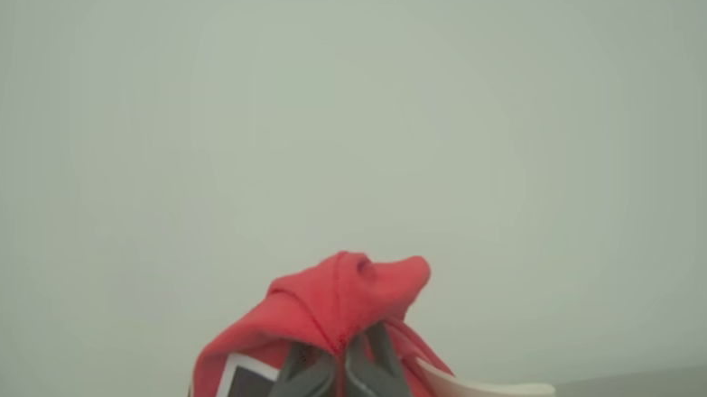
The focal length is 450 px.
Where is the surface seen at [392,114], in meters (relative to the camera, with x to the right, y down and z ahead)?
(0.046, -0.104, 0.579)

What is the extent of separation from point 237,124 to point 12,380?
679mm

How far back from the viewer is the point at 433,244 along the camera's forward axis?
0.611m

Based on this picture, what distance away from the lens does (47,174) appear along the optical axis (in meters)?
0.654

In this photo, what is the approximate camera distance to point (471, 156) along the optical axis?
580 mm

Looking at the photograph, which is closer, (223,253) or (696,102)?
(696,102)

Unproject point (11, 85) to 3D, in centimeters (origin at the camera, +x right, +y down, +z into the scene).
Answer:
(-48.8, -16.2, 62.7)

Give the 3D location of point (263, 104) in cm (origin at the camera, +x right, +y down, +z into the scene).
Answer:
(-12.0, -12.1, 59.6)

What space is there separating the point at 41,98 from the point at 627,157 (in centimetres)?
78.2

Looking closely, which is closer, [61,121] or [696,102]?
[696,102]

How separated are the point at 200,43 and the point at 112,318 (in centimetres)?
46.1

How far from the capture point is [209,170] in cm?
62.5

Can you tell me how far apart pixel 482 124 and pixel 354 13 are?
0.201 meters

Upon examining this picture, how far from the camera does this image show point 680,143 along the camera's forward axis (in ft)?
1.794

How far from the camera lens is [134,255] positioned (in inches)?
26.39

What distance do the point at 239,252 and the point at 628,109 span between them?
1.748ft

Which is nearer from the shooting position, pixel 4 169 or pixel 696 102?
pixel 696 102

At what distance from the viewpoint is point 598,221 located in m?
0.578

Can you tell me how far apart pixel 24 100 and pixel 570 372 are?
0.881 metres

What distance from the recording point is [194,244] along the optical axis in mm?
654

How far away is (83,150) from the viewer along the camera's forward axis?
639 mm
